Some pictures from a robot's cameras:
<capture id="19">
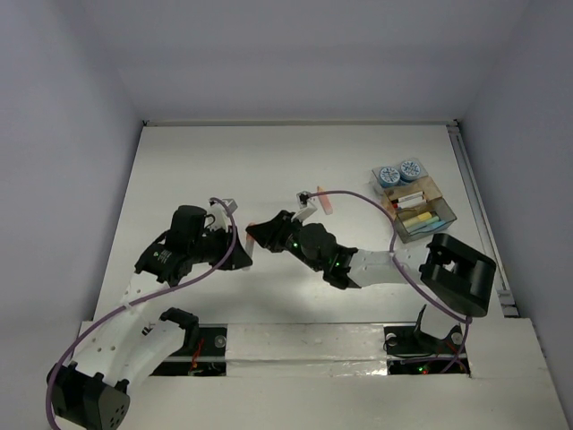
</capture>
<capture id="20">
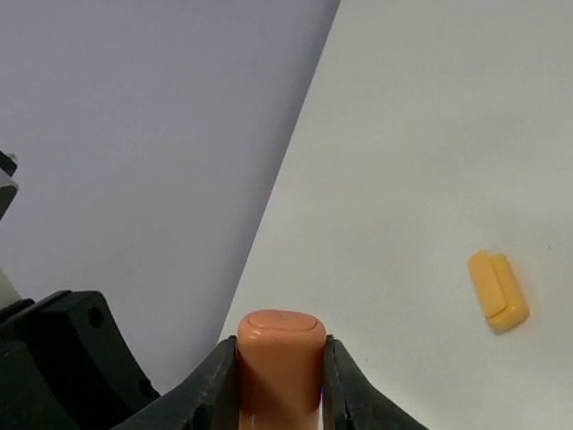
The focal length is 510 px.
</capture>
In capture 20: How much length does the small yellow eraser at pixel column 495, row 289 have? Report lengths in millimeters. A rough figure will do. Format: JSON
{"result_mm": 47}

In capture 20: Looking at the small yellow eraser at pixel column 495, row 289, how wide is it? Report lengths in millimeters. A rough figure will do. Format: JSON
{"result_mm": 22}

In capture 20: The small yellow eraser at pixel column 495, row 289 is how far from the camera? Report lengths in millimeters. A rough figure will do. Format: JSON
{"result_mm": 276}

